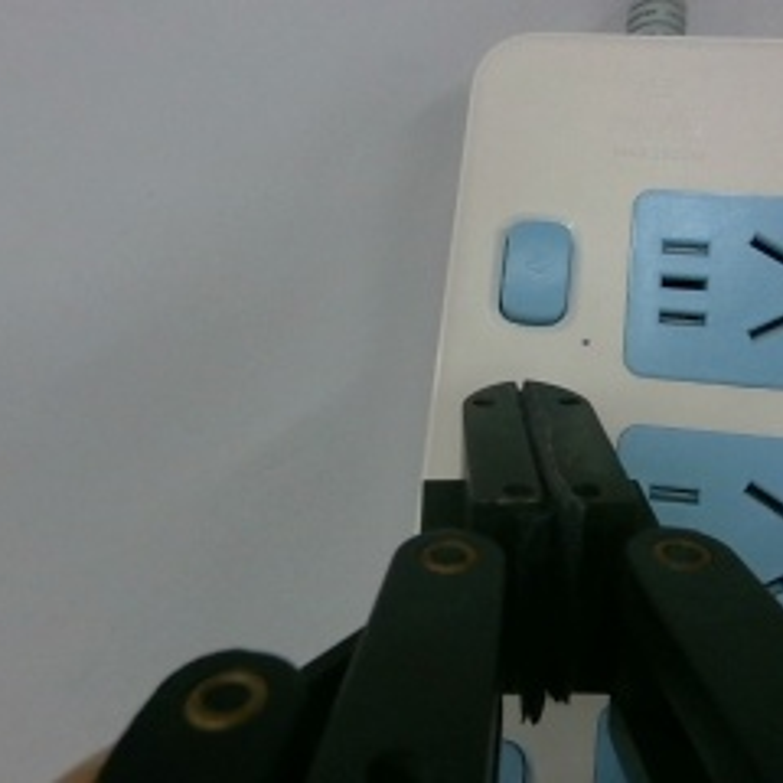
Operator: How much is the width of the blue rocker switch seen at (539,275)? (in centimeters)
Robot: 1.1cm
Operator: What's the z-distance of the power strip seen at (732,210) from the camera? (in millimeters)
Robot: 124mm
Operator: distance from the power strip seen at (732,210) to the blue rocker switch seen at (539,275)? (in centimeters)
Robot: 3.6cm
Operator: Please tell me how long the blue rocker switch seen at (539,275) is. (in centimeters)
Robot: 1.9cm
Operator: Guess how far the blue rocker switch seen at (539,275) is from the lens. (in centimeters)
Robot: 12.4cm
